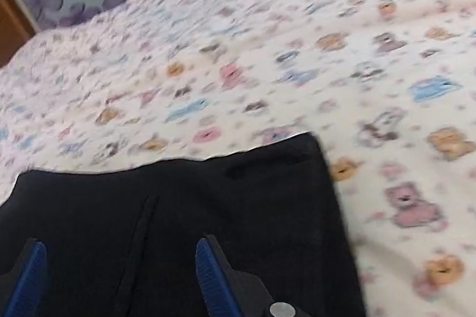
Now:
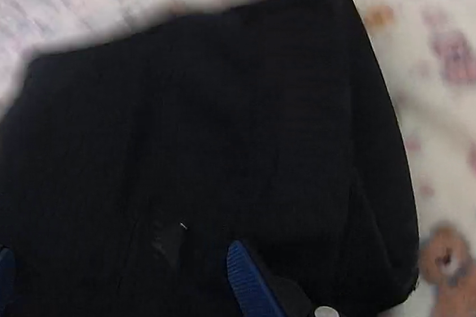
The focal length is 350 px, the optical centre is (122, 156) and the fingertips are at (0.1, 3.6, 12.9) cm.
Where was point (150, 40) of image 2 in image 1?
[136, 176]
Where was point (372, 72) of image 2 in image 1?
[336, 218]
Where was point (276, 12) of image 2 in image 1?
[256, 163]
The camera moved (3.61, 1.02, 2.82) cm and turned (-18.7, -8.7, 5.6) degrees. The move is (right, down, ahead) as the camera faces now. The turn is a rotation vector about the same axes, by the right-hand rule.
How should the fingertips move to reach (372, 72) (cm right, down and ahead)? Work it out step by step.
Match in image 1: (336, 218)
Lens distortion: too large to triangulate
Depth ≈ 11.3 cm
Right of the camera ≈ 10.2 cm
Down from the camera ≈ -3.4 cm
Offset = (right, down, depth) − fingertips = (10.2, -3.4, 11.3) − (0.1, 3.6, 12.9) = (10.1, -7.0, -1.6) cm
Between the fingers? no
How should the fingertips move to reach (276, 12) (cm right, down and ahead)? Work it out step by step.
Match in image 1: (256, 163)
Lens distortion: too large to triangulate
Depth ≈ 15.0 cm
Right of the camera ≈ 7.6 cm
Down from the camera ≈ -7.1 cm
Offset = (right, down, depth) − fingertips = (7.6, -7.1, 15.0) − (0.1, 3.6, 12.9) = (7.5, -10.7, 2.1) cm
Between the fingers? no
